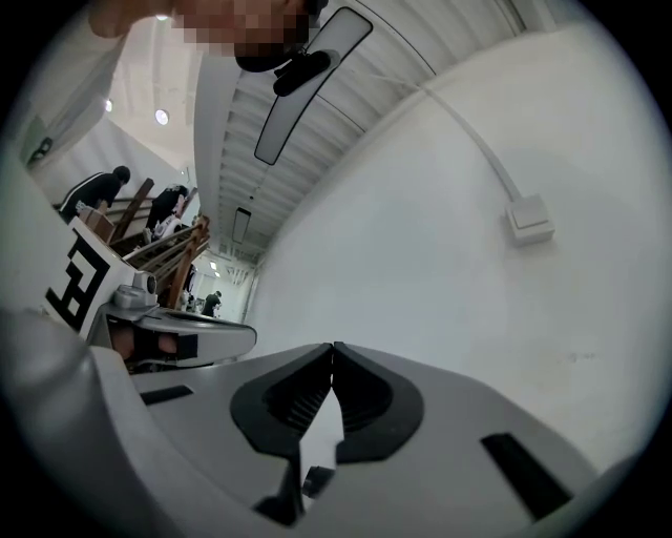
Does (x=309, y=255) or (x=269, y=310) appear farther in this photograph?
(x=269, y=310)

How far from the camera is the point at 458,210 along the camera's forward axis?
35.3 cm

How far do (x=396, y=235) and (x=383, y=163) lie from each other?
0.472 m

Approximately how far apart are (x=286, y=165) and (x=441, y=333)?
6.227 feet

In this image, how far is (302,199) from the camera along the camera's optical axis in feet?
6.428

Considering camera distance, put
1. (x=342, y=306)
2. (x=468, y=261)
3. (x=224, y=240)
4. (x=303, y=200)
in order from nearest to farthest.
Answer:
(x=468, y=261)
(x=342, y=306)
(x=303, y=200)
(x=224, y=240)

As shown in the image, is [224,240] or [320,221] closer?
[320,221]

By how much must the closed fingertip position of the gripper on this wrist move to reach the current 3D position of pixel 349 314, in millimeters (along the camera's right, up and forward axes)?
(56, -124, 472)

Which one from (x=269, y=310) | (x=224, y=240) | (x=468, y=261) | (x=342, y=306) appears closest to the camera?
(x=468, y=261)

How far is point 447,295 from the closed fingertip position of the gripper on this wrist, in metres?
0.345

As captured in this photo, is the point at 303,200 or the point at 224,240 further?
the point at 224,240

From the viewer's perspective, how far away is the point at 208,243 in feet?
10.752

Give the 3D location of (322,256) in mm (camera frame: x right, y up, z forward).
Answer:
(-76, 61, 913)

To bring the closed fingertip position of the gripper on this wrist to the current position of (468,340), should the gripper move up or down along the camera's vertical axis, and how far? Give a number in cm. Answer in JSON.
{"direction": "down", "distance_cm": 9.9}

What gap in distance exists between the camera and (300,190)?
1834mm

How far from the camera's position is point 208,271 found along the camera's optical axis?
4002 mm

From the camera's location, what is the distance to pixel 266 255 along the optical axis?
2836 mm

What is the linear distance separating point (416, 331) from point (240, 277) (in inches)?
195.39

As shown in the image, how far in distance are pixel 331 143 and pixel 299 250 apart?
101.7 centimetres

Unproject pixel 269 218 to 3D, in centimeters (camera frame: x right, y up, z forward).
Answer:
(-111.2, 82.3, 247.3)

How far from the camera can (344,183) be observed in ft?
3.324

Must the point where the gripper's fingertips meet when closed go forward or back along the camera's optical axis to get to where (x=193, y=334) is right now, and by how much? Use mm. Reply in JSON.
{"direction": "back", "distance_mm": 20}

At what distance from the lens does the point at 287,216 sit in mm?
2386

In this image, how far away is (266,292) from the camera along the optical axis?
1.899 metres

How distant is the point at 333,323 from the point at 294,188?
5.743 feet

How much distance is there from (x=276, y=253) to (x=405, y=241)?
6.281 ft

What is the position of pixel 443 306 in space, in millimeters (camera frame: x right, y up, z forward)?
(251, -91, 325)
